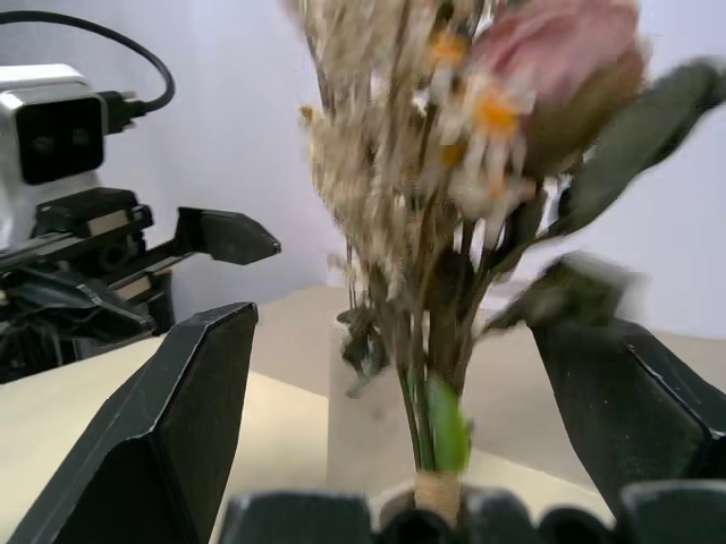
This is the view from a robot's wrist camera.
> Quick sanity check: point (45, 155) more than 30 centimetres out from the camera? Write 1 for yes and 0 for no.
0
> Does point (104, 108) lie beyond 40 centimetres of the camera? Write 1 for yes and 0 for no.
0
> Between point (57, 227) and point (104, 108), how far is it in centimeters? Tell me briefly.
Roughly 6.2 centimetres.
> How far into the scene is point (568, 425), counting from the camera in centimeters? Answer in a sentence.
Point (568, 425) sits about 9.0 centimetres away.
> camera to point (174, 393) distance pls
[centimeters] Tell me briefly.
Approximately 6.3 centimetres.
